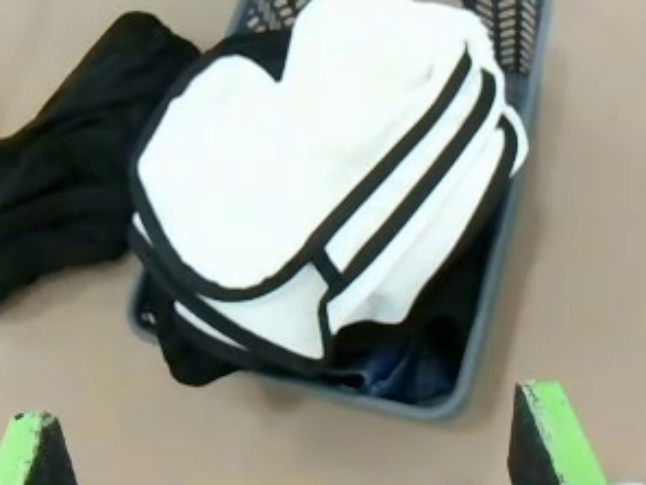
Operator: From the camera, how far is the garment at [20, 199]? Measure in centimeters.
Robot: 63.8 cm.
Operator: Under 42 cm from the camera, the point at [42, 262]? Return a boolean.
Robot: False
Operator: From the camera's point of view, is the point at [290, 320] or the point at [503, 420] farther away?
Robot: The point at [503, 420].
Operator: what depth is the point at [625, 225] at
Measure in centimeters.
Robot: 55.9 cm.
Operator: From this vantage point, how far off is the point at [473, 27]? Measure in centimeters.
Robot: 46.5 cm.
